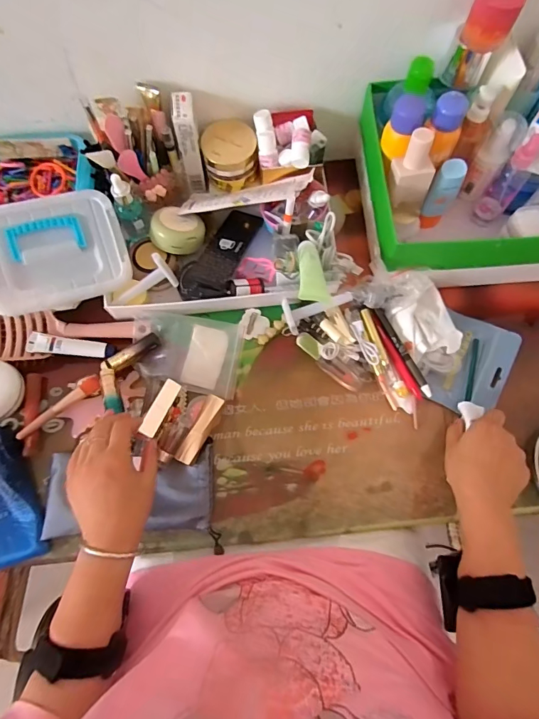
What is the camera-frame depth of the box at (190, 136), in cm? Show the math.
Opposite edges: (178, 91), (195, 193)
Physical span across the line of sight ≈ 13.9 cm
Span in pixels = sqrt((195 - 178)^2 + (193 - 91)^2) = 103 px
Focal length ≈ 420 px
Depth = focal length * physical span / span in pixels = 420 * 13.9 / 103 = 56.7 cm
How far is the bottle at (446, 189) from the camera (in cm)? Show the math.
Opposite edges: (457, 158), (428, 228)
Physical span across the line of sight ≈ 9.9 cm
Span in pixels = sqrt((457 - 428)^2 + (228 - 158)^2) = 76 px
Depth = focal length * physical span / span in pixels = 420 * 9.9 / 76 = 54.7 cm
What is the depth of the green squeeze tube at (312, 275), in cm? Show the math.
Opposite edges: (309, 240), (310, 301)
Physical span across the line of sight ≈ 6.8 cm
Span in pixels = sqrt((310 - 309)^2 + (301 - 240)^2) = 61 px
Depth = focal length * physical span / span in pixels = 420 * 6.8 / 61 = 46.8 cm
